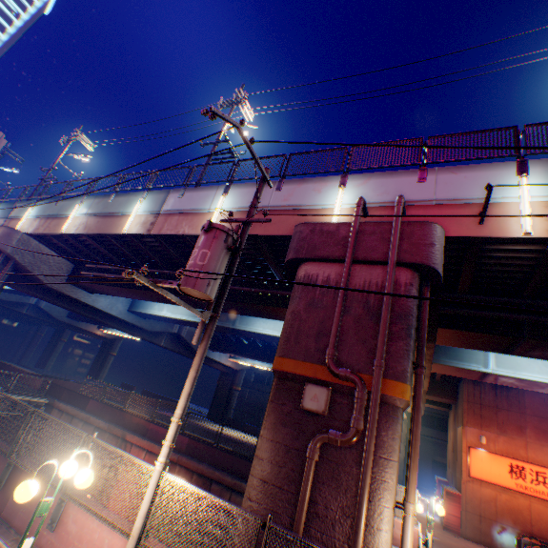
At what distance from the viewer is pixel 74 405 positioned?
21998 mm

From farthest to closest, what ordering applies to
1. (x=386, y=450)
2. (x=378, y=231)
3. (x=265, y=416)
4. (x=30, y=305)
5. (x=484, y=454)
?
(x=30, y=305), (x=484, y=454), (x=378, y=231), (x=265, y=416), (x=386, y=450)

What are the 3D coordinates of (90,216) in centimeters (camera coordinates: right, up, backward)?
(-992, 310, -1645)

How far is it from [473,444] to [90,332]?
5318 centimetres

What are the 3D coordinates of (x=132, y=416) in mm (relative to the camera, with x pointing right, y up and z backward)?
(-9076, -9181, -19691)

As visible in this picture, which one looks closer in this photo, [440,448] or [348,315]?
[348,315]

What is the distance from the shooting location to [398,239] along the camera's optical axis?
26.3ft

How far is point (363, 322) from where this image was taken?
745 centimetres

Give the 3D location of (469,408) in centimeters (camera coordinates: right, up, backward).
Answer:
(1264, -868, -1976)

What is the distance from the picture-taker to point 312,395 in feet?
23.0

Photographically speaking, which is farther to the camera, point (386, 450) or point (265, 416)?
point (265, 416)

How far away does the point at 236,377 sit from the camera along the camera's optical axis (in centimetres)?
4187

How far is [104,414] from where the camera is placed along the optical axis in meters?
20.6

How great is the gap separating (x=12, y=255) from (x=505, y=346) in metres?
24.7

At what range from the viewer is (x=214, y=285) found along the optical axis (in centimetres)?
647

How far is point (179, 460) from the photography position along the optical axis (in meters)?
16.8

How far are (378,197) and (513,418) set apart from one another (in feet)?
59.9

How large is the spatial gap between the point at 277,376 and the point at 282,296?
607 centimetres

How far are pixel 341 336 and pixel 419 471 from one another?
4251cm

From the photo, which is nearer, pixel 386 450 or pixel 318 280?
pixel 386 450

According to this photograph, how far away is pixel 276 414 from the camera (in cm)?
729

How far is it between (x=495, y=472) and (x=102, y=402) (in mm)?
25102

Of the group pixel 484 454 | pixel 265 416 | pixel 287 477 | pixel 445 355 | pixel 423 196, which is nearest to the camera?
pixel 287 477
